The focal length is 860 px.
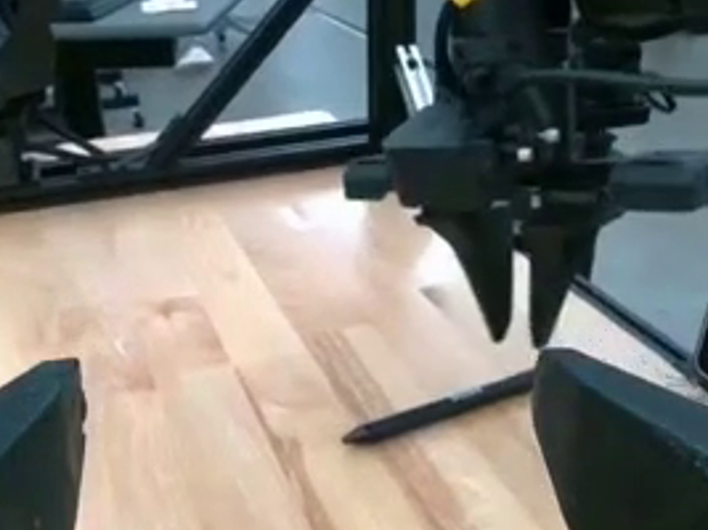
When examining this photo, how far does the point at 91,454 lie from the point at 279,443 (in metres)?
0.094

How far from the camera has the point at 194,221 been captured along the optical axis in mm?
684

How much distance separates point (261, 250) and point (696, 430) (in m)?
0.561

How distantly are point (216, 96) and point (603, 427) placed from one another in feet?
2.221

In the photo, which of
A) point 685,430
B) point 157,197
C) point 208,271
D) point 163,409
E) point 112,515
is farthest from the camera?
point 157,197

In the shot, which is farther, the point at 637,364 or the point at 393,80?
the point at 393,80

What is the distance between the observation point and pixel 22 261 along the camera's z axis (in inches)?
24.23

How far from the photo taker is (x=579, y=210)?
0.394 m

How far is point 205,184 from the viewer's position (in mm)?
756

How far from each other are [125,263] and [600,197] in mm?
353

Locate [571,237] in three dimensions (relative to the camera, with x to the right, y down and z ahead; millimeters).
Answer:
(97, -13, 411)

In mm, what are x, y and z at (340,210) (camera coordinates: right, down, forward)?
(-13, -44, 701)

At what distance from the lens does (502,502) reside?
1.318ft

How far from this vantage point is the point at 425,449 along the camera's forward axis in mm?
433

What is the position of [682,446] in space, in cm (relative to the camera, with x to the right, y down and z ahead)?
(2.9, 1.6, 8.3)

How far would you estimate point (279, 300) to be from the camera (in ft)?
1.856

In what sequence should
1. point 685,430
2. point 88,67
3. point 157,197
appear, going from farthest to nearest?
point 88,67
point 157,197
point 685,430

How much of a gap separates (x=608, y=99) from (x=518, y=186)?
51mm

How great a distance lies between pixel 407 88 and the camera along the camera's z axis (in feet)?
2.526

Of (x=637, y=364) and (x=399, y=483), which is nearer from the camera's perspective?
(x=399, y=483)

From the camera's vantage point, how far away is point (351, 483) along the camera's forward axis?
0.409m

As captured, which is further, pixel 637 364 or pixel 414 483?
pixel 637 364

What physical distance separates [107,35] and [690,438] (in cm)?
113.4
